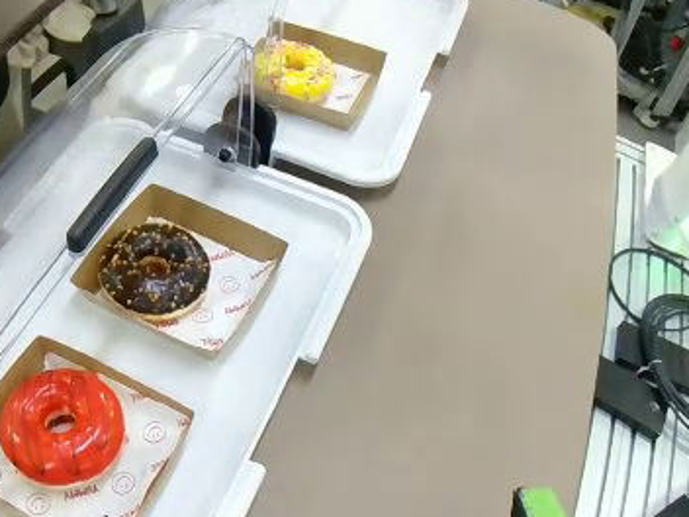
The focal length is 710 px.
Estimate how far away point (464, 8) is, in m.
0.88
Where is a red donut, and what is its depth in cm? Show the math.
Position in the image: (61, 429)
Opposite edges: (0, 427), (122, 427)
Size in the image = 122 - 0 = 122 px
Physical size ≈ 8.9 cm
Depth = focal length × physical size / size in the image = 710 × 8.9 / 122 = 51.8 cm
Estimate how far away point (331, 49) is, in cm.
80.3
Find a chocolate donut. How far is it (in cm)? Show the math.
Position in the image: (157, 269)
Opposite edges: (100, 271), (208, 271)
Size in the image = 208 - 100 = 108 px
Physical size ≈ 9.0 cm
Depth = focal length × physical size / size in the image = 710 × 9.0 / 108 = 59.2 cm
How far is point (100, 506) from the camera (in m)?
0.49
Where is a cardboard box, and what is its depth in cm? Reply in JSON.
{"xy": [353, 53], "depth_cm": 79.7}
